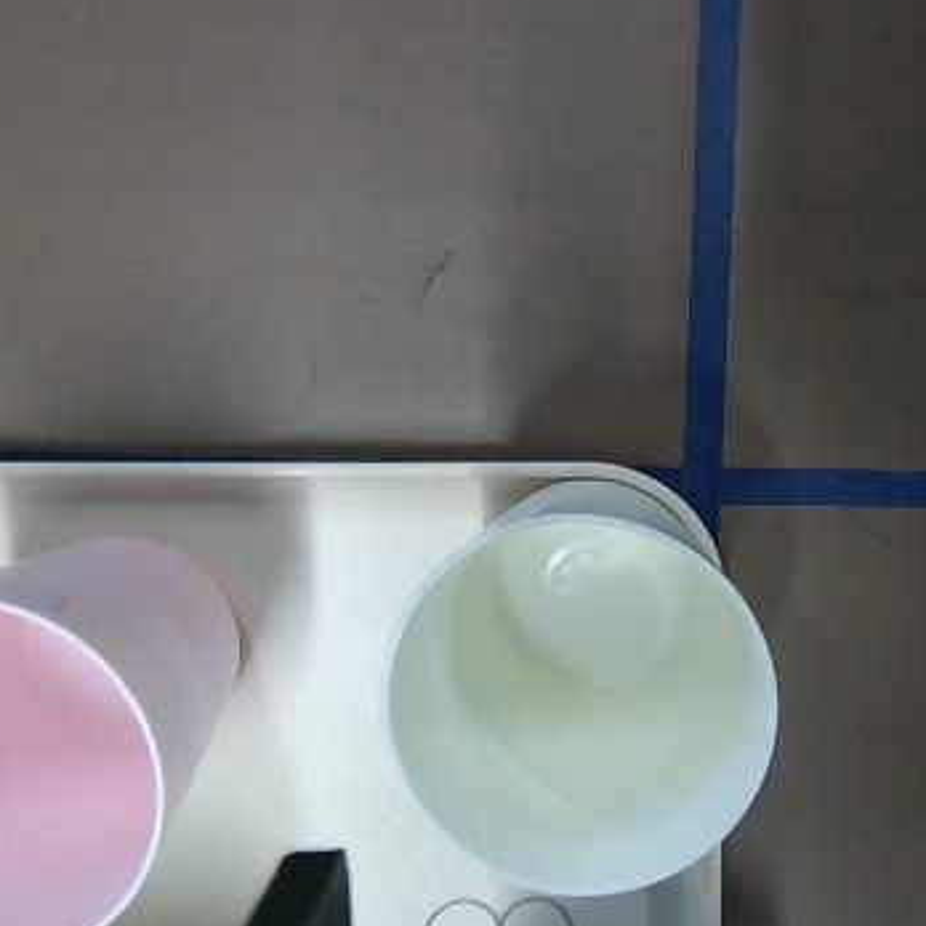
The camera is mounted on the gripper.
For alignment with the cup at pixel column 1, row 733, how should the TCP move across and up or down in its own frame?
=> left 6.6 inches, down 1.2 inches
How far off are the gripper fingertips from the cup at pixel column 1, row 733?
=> 8.6 inches
